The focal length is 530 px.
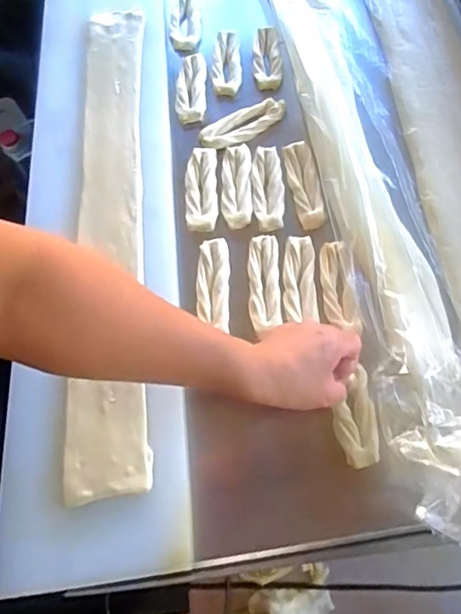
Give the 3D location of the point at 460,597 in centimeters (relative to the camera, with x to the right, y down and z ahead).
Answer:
(22.5, 26.4, 58.9)

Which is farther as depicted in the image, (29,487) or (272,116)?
(272,116)

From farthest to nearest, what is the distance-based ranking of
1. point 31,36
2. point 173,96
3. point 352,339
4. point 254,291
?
point 31,36 → point 173,96 → point 254,291 → point 352,339

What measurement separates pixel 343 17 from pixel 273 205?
32.4 centimetres

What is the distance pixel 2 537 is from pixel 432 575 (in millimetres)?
411

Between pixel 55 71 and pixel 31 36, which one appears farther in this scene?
pixel 31 36

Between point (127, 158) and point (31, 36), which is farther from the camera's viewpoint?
point (31, 36)

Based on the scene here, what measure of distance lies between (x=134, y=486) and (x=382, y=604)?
26.5cm

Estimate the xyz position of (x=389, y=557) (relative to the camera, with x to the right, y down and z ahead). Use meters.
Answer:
(0.162, 0.235, 0.605)

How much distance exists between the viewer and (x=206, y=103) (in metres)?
0.678

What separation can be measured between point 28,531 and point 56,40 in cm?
58.2

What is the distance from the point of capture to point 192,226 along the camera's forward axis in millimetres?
635

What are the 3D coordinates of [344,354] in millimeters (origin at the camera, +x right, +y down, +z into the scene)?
(110, 37, 527)

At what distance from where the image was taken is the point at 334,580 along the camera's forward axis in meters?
0.603

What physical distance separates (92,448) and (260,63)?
0.510 metres

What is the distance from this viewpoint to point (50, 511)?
58.2cm

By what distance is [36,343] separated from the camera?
0.385m

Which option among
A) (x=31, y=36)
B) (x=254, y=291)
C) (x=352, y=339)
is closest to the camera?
(x=352, y=339)

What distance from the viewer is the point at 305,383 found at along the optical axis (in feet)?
1.657

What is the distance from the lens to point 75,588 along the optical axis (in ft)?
1.849

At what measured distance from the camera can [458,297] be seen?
1.906 feet

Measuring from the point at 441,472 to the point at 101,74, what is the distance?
0.612 m

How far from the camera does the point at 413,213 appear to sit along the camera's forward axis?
603 millimetres
